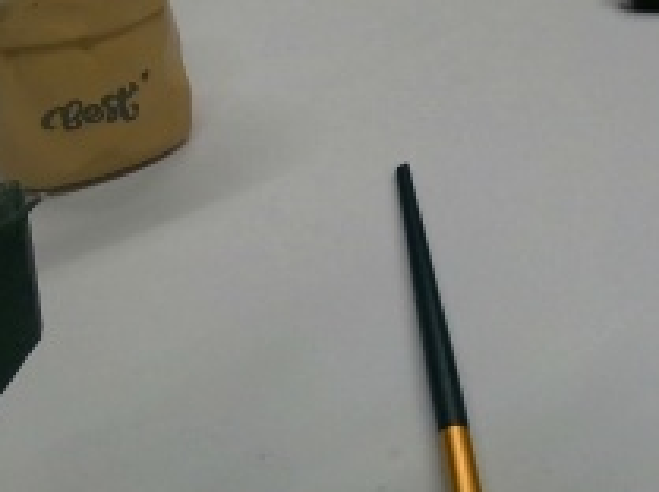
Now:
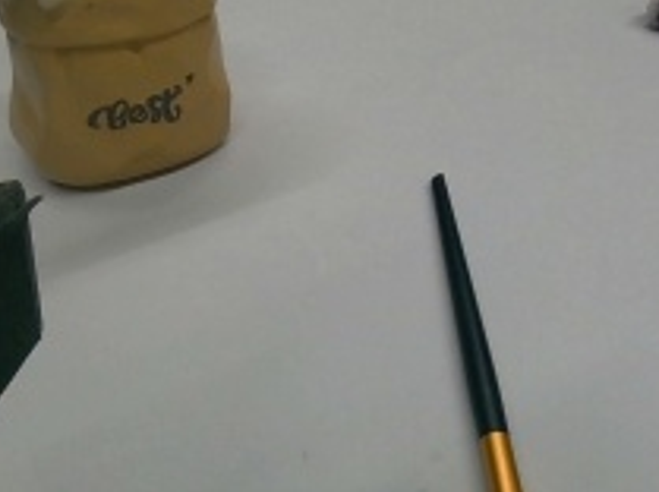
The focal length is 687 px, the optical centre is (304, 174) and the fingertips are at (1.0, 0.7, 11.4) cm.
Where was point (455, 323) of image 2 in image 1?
[418, 316]
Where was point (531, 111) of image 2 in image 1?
[500, 97]
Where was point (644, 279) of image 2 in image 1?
[614, 264]
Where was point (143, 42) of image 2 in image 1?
[93, 40]
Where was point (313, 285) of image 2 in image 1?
[275, 281]
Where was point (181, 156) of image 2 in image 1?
[142, 154]
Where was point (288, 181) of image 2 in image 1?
[252, 176]
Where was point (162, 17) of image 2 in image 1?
[111, 13]
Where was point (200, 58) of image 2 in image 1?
[154, 54]
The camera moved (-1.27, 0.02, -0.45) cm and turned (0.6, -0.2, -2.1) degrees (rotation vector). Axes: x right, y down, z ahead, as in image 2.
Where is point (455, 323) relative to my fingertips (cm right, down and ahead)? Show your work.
Same point in image 1: (418, 316)
Lens distortion: small
With the camera's turn undone = (418, 316) rotated by (-0.6, 0.2, 2.1) degrees = (415, 328)
Shift in x = 415 - 455 = -40 px
Pixels from centre = 415 - 304 = 111 px
Depth = (focal length * move right - pixels from centre * move ahead) / shift = (687 * (-1.27) - 111 * (-0.45)) / (-40) = (-872.49 - (-49.95)) / (-40) = -822.54 / (-40) = 20.6 cm
Right of the camera = (x - centre x) * depth / focal length = (455 - 304) * 20.6 / 687 = 4.5 cm
Down from the camera = (y - centre y) * depth / focal length = (323 - 174) * 20.6 / 687 = 4.5 cm
From the fingertips = (right, down, depth) - fingertips = (4.5, 4.5, 20.6) - (1.0, 0.7, 11.4) = (3.5, 3.8, 9.2) cm
Between the fingers? no
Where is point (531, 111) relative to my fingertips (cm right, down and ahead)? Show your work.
Same point in image 1: (500, 97)
Lens distortion: small
With the camera's turn undone = (500, 97) rotated by (-0.6, 0.2, 2.1) degrees = (505, 111)
Shift in x = 505 - 531 = -26 px
Pixels from centre = 505 - 304 = 201 px
Depth = (focal length * move right - pixels from centre * move ahead) / shift = (687 * (-1.27) - 201 * (-0.45)) / (-26) = (-872.49 - (-90.45)) / (-26) = -782.04 / (-26) = 30.1 cm
Right of the camera = (x - centre x) * depth / focal length = (531 - 304) * 30.1 / 687 = 9.9 cm
Down from the camera = (y - centre y) * depth / focal length = (111 - 174) * 30.1 / 687 = -2.8 cm
From the fingertips = (right, down, depth) - fingertips = (9.9, -2.8, 30.1) - (1.0, 0.7, 11.4) = (8.9, -3.5, 18.7) cm
Between the fingers? no
